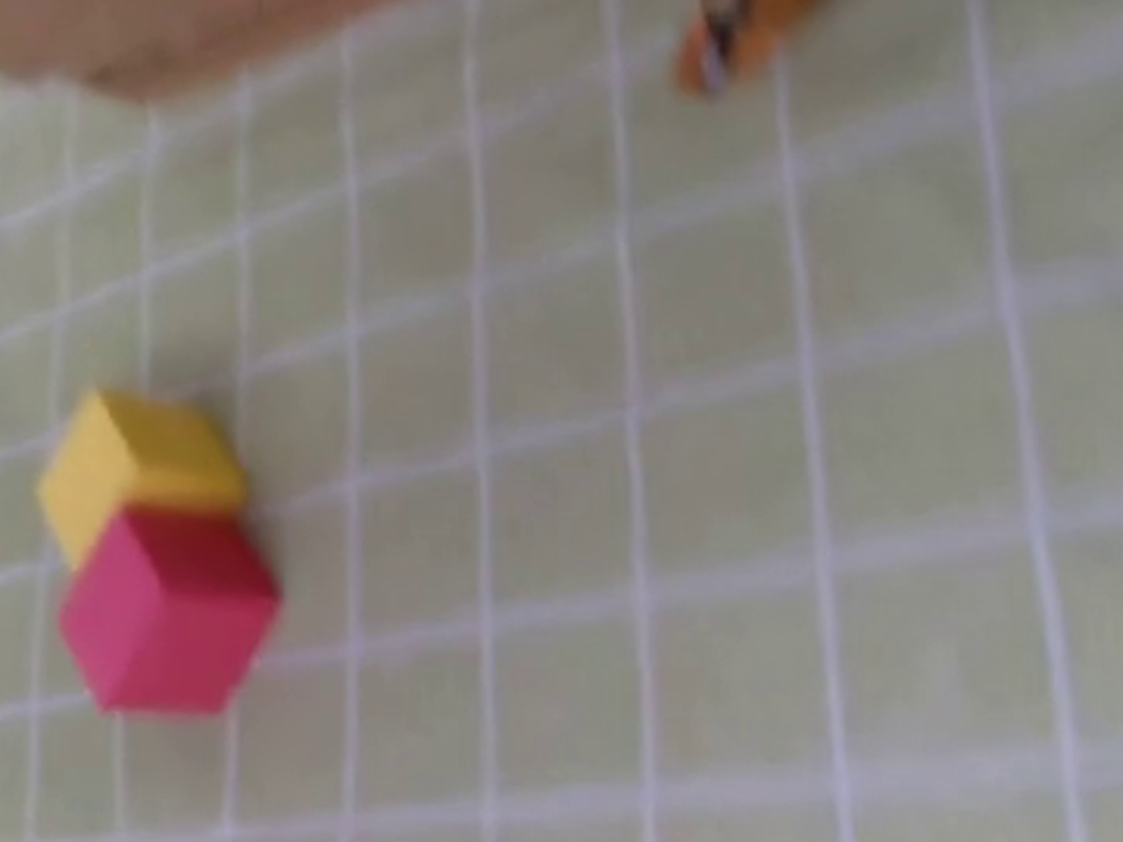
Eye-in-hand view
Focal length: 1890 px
A grasp on the pink cube @ (176,600) requires a jaw opening of about 52 millimeters.
The distance from the camera to the pink cube @ (176,600) is 459 millimeters.
